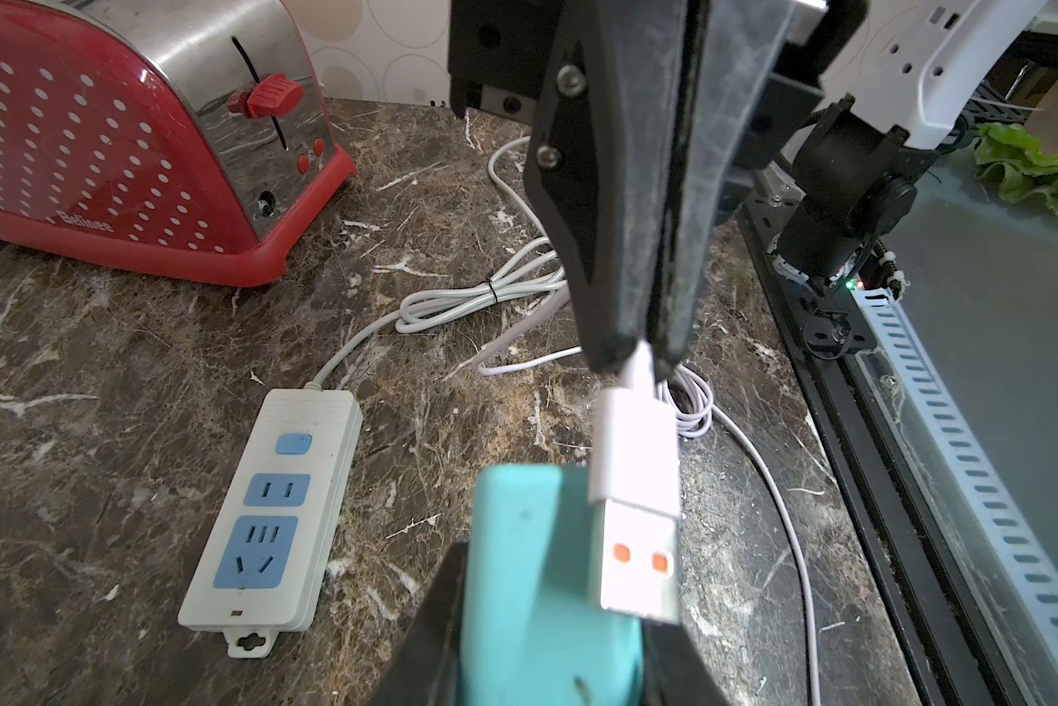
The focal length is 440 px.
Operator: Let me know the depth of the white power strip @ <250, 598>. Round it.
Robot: 23 cm
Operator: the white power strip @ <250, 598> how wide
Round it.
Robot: 6 cm
